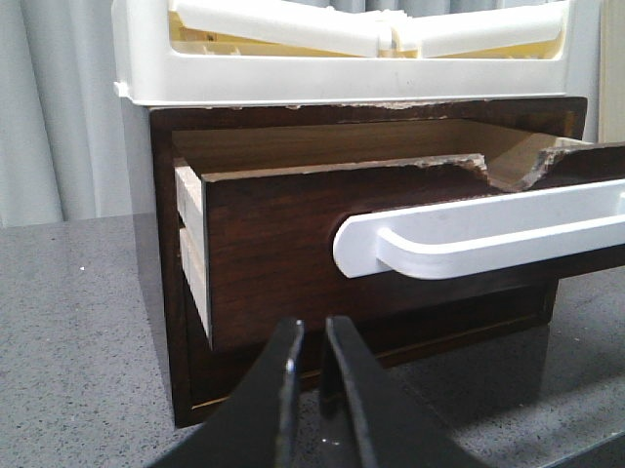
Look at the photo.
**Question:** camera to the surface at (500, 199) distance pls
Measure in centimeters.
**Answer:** 23.5 centimeters.

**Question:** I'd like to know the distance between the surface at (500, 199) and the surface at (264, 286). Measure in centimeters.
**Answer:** Just about 12.2 centimeters.

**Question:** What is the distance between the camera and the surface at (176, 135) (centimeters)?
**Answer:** I'd say 27.9 centimeters.

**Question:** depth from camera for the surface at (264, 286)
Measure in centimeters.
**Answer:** 20.6 centimeters, roughly.

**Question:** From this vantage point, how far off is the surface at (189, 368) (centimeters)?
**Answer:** 31.2 centimeters or so.

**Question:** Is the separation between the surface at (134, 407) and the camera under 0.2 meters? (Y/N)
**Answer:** N

